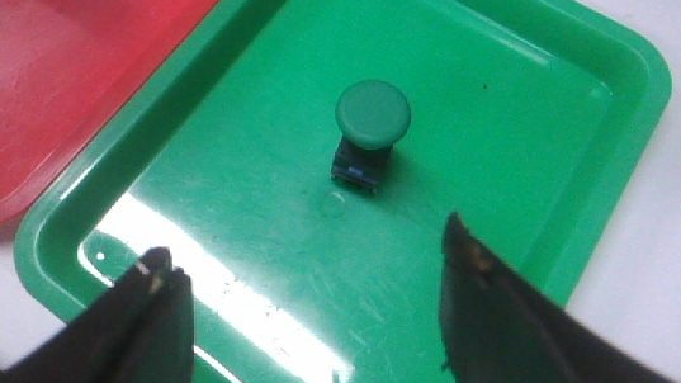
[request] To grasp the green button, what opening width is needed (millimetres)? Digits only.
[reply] 37
